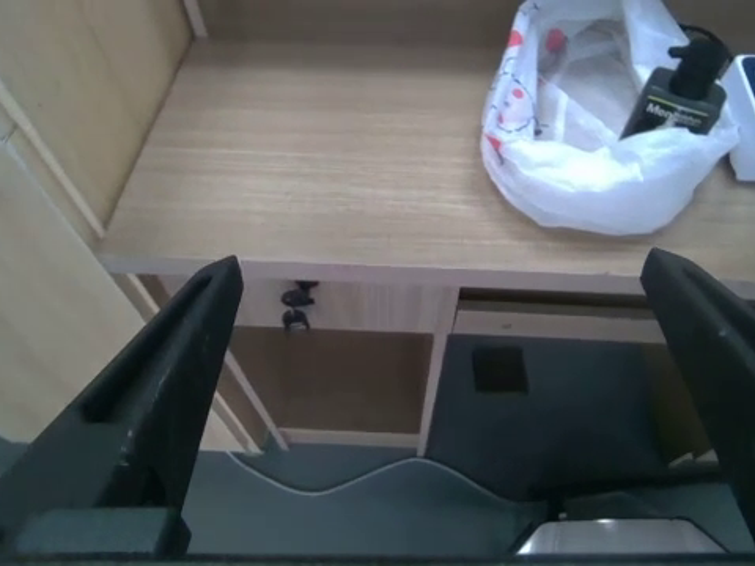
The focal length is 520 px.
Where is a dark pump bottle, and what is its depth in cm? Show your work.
Location: (683, 96)
Opposite edges: (648, 80), (720, 113)
Span in the image = √((720 - 648)² + (113 - 80)²) = 79 px
Physical span ≈ 6.2 cm
Distance from the camera = focal length · physical span / span in the image = 520 · 6.2 / 79 = 40.8 cm
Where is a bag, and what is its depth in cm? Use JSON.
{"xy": [592, 181], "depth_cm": 41.8}
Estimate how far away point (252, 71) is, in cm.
58.8
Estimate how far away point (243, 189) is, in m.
0.491
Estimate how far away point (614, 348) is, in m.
1.223
